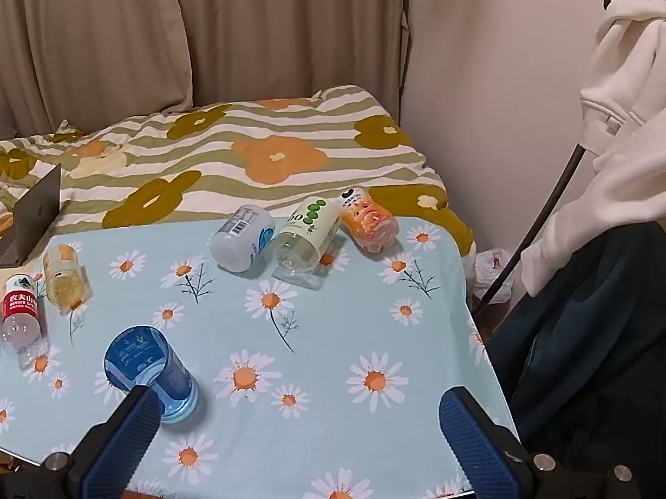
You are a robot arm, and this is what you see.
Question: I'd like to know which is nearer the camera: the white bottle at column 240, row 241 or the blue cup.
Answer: the blue cup

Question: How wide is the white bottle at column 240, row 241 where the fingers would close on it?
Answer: 6 centimetres

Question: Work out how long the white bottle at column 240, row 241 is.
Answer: 9 centimetres

